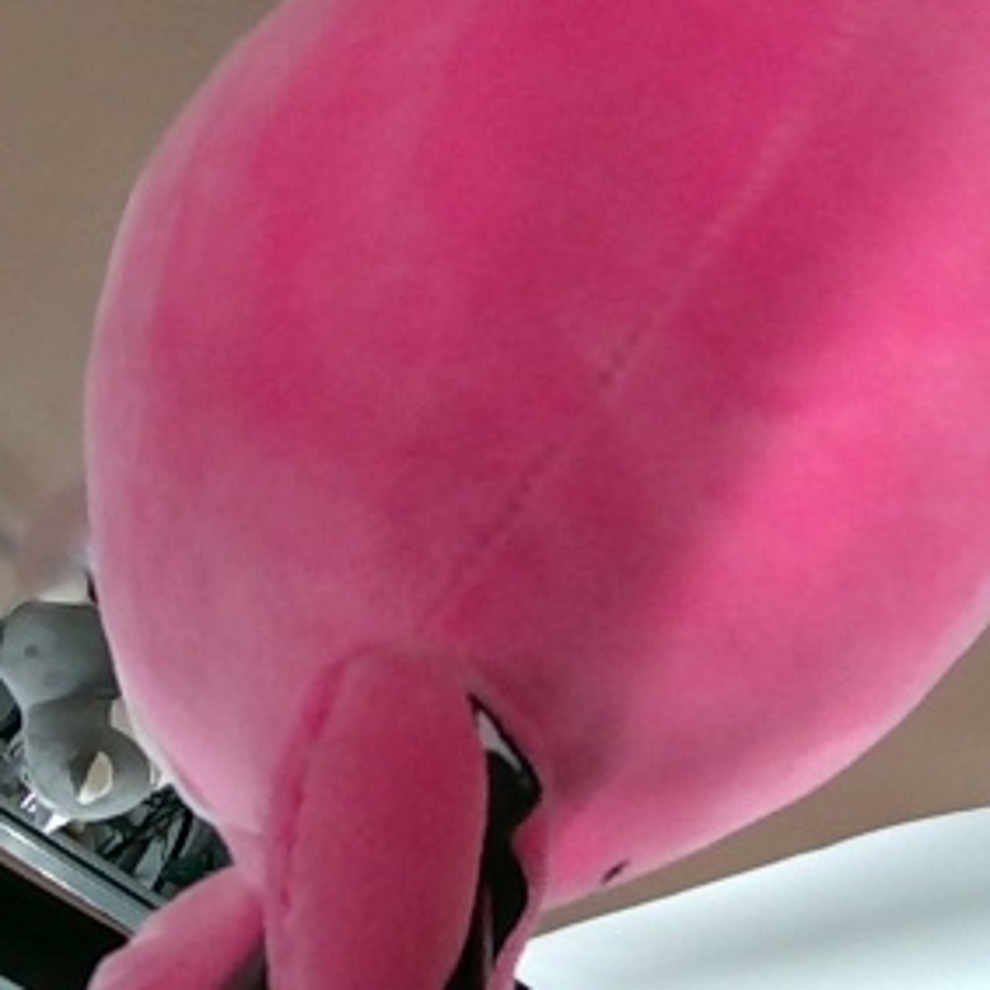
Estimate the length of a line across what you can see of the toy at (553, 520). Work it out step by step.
Real span ≈ 13.4 cm
Edge pixels: (147, 164), (839, 771)
Apparent span = √((839 - 147)² + (771 - 164)²) = 920 px
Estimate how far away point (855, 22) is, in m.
0.187
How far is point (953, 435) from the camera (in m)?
0.182
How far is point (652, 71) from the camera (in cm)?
18.4
